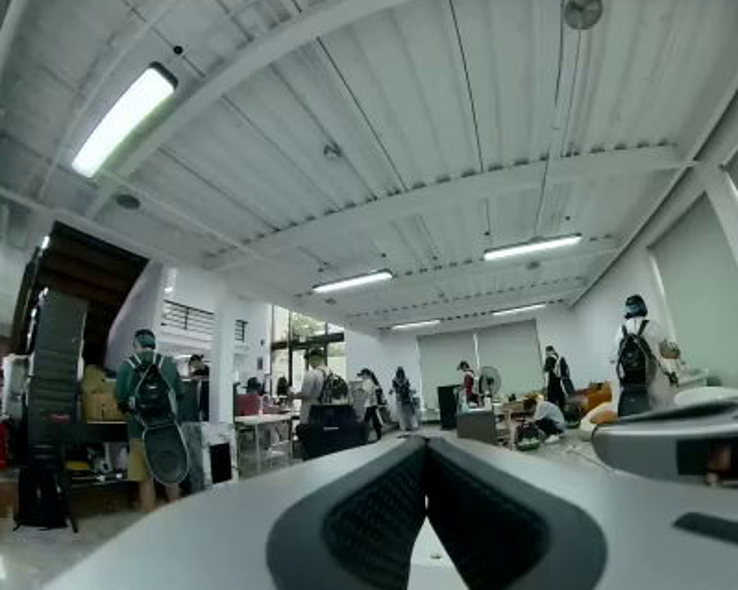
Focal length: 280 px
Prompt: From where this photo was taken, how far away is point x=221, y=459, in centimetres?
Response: 263.2 centimetres

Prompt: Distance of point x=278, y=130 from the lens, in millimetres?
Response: 1863 millimetres

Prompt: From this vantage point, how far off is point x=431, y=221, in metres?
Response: 3.004 metres

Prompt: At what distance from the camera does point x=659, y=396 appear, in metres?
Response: 1.376 metres

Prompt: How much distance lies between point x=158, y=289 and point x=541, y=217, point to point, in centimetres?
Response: 442.9 centimetres

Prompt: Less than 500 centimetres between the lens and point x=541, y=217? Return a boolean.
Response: True

